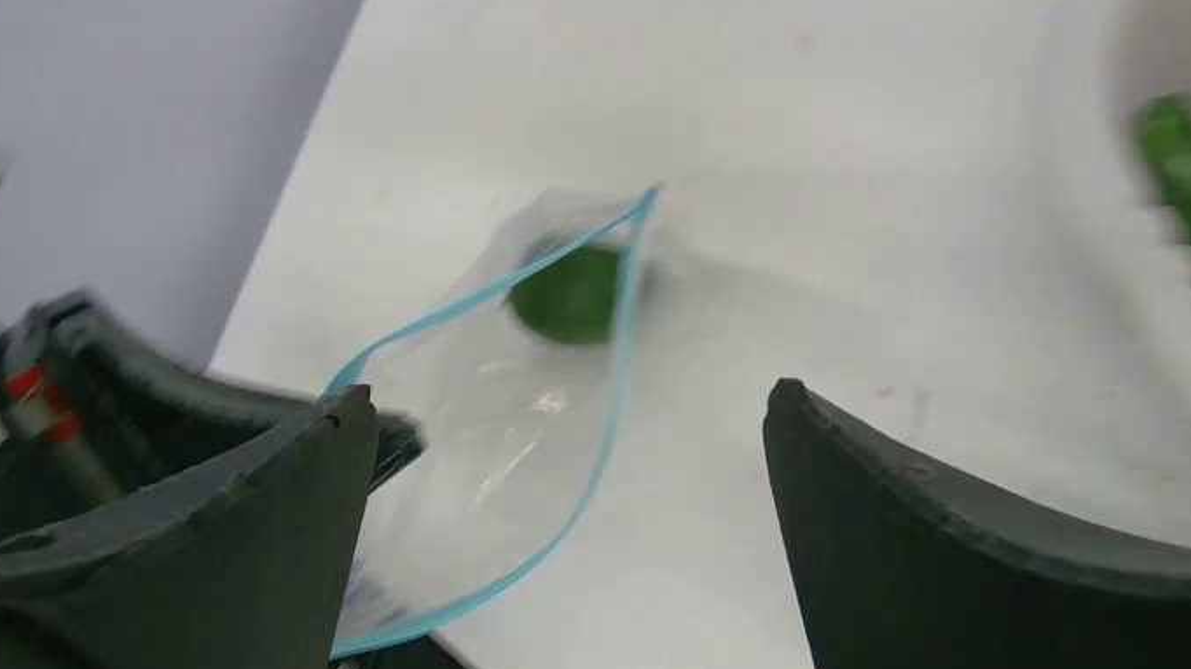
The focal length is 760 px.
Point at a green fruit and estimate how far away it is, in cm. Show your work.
Location: (561, 301)
Edges: (509, 294), (617, 294)
Apparent span = 617 − 509 = 108 px
Real span ≈ 6.3 cm
Distance from the camera = focal length × real span / apparent span = 760 × 6.3 / 108 = 44.3 cm
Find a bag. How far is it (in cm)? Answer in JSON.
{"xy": [505, 371], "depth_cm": 49.1}
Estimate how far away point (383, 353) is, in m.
0.570
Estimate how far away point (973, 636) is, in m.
0.072
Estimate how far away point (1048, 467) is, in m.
0.304
